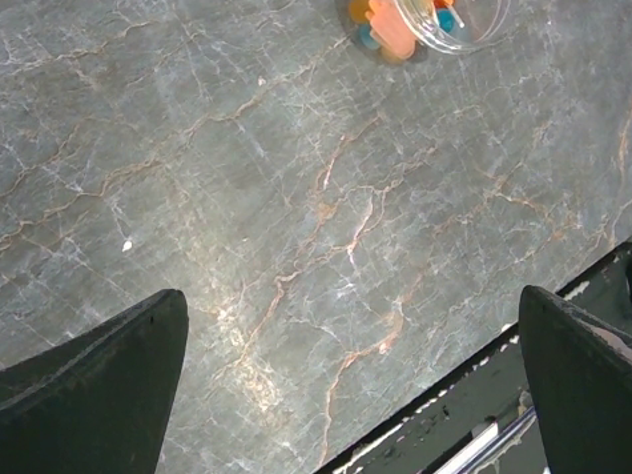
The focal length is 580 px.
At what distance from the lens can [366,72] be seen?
33.0 centimetres

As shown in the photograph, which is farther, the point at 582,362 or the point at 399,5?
the point at 399,5

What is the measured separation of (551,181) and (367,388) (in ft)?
0.693

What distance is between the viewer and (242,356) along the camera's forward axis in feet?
0.988

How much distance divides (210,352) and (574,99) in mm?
330

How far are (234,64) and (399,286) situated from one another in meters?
0.161

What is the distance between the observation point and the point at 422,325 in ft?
1.188

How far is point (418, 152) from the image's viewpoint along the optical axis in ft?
1.158

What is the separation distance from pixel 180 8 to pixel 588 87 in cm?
32.4

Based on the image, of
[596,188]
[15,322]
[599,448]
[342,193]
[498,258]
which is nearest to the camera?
[599,448]

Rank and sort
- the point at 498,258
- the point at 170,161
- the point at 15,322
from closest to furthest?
the point at 15,322 < the point at 170,161 < the point at 498,258

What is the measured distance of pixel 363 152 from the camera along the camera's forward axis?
0.333 meters

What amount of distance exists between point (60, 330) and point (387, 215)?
0.184 m

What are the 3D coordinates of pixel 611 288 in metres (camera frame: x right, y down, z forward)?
(0.248, 0.043, 0.465)

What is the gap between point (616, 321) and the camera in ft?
1.542

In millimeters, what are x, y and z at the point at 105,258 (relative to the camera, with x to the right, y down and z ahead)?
(-94, 10, 265)

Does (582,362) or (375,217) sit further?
(375,217)

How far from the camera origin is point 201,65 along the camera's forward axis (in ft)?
0.925

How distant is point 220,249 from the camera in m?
0.292

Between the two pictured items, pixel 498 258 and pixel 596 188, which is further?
pixel 596 188

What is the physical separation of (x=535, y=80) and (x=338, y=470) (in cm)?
29.7

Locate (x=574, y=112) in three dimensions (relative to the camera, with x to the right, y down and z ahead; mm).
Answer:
(200, -97, 430)

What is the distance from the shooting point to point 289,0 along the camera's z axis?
0.303 metres
